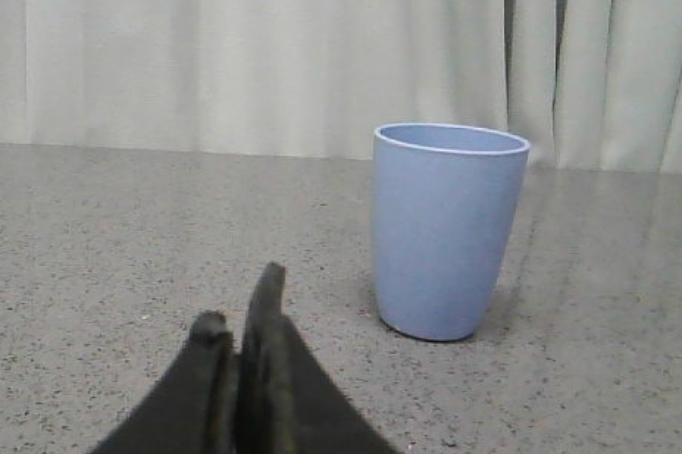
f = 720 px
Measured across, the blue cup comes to 67 mm.
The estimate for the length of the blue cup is 122 mm.
